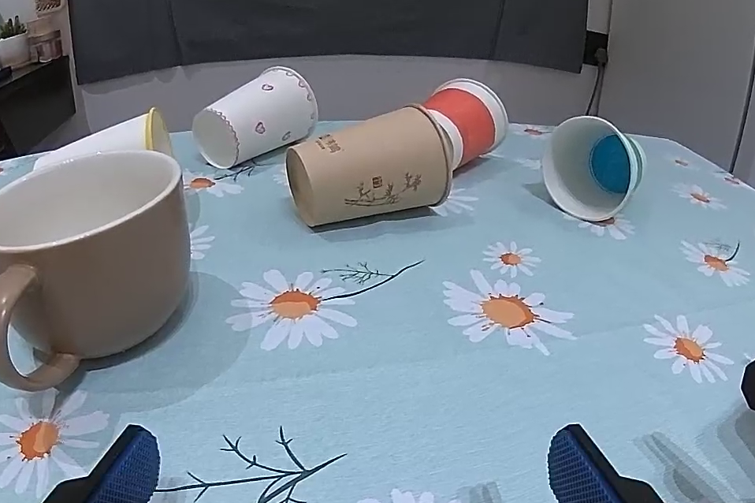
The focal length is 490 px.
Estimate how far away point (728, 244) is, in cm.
31.3
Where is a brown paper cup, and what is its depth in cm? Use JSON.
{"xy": [369, 167], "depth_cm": 27.3}
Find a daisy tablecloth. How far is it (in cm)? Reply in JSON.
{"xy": [369, 378], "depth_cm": 19.4}
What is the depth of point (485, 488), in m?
0.151
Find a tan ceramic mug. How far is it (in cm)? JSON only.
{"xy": [91, 252], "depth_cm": 15.2}
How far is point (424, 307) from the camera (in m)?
0.233
